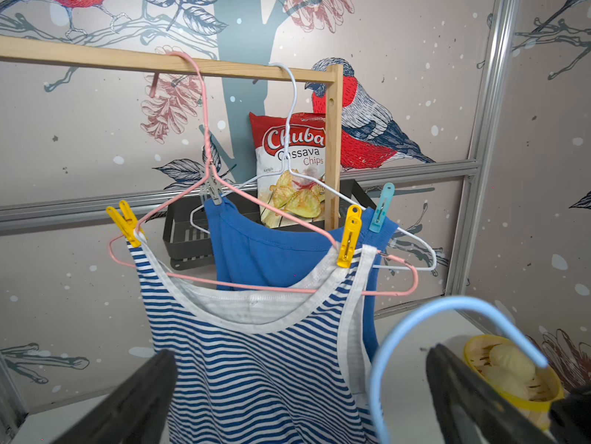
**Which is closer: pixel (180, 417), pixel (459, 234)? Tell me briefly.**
Pixel (180, 417) is closer.

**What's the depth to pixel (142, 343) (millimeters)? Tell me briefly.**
Close to 623 millimetres.

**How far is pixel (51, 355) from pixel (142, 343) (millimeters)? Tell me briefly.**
Estimated: 179 millimetres.

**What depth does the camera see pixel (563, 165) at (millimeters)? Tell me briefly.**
531 millimetres, roughly.

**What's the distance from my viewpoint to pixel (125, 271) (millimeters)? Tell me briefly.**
About 565 millimetres from the camera.

